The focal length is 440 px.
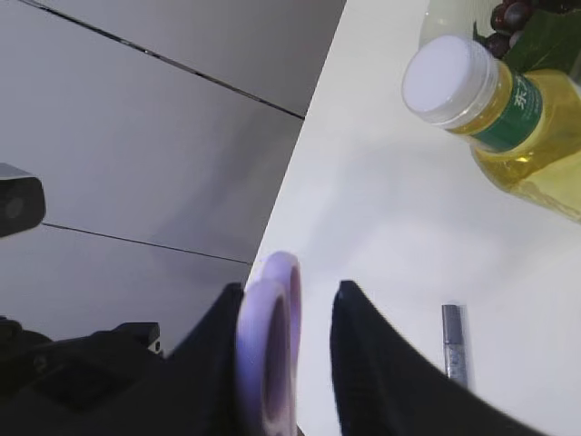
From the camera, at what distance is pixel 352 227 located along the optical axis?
54.7 centimetres

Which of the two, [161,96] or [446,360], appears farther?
[161,96]

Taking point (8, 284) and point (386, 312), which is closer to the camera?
point (386, 312)

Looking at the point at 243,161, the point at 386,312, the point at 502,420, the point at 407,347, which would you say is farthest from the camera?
the point at 243,161

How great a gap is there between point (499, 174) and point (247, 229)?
39.17 inches

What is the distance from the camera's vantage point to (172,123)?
39.49 inches

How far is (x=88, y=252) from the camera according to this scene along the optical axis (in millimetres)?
1050

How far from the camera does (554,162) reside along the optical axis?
0.761ft

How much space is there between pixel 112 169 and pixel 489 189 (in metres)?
0.83

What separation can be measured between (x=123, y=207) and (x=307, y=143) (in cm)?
55.7

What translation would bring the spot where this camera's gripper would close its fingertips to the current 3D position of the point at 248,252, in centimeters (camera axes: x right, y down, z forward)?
(-12.3, 11.7, 112.4)

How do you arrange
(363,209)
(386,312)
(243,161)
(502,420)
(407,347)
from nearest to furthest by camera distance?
(502,420) < (407,347) < (386,312) < (363,209) < (243,161)

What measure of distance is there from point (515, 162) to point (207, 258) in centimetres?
102.9

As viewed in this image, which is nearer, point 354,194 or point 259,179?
point 354,194

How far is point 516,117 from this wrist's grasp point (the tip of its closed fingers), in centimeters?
15.9

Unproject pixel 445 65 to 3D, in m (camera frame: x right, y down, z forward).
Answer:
(0.070, -0.062, 0.206)

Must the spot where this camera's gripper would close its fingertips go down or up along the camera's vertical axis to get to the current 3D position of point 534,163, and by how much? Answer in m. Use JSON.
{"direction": "up", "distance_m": 0.045}

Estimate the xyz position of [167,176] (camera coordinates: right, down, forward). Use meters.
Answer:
(-0.295, -0.058, 1.052)

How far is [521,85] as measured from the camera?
0.706 ft

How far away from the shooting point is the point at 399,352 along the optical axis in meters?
0.08

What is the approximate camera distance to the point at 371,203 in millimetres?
529

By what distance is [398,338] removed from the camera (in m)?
0.09

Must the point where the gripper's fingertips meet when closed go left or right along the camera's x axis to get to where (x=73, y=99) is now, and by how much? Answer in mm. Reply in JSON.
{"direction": "left", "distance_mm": 440}

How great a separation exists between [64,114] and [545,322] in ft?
2.97

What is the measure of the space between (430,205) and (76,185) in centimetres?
80.4

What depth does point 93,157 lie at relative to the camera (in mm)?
965

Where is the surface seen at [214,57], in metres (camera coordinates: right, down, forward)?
(-0.172, -0.316, 0.985)
